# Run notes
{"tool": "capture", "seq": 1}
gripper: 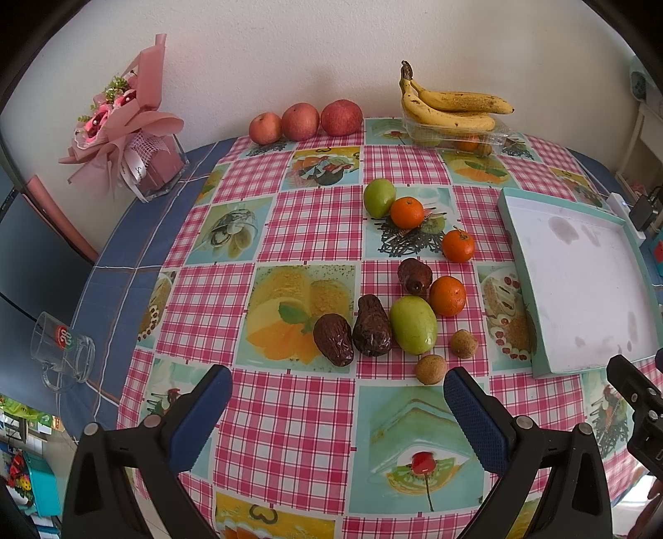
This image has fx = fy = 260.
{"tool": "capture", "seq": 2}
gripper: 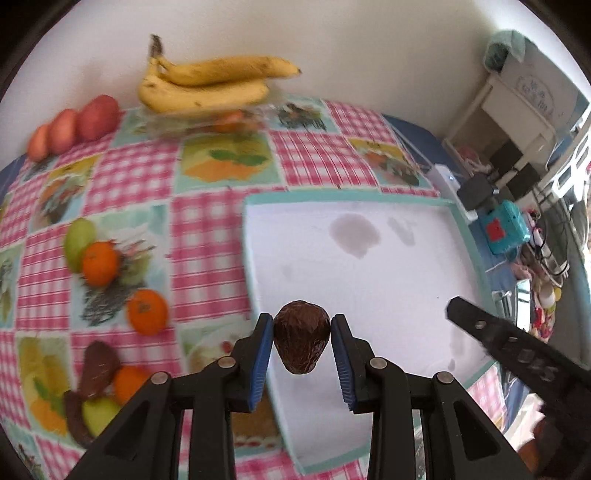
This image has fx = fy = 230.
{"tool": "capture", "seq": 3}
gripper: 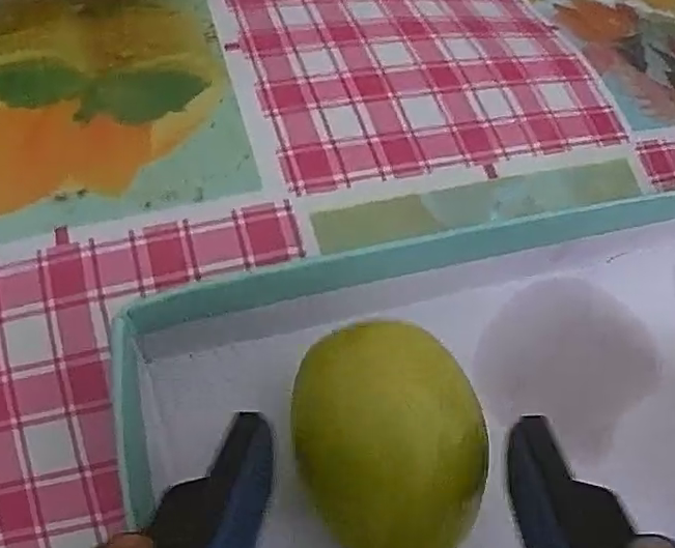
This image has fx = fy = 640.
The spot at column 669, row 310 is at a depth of 17.8 cm.
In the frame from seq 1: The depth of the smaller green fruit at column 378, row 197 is 27.2 cm.
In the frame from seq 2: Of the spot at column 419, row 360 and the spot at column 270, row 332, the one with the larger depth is the spot at column 419, row 360.
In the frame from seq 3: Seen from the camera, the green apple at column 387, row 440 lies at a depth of 10.7 cm.
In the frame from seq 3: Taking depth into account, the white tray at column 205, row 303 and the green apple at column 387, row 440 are 4.8 cm apart.
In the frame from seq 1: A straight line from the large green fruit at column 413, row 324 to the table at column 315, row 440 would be 12.5 cm long.
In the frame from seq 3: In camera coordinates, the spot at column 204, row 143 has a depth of 17.3 cm.
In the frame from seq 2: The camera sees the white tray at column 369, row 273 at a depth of 21.7 cm.
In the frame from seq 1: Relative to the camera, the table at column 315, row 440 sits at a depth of 18.7 cm.
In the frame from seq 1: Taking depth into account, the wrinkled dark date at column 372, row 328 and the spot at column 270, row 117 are 44.9 cm apart.
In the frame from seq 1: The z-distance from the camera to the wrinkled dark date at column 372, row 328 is 19.3 cm.
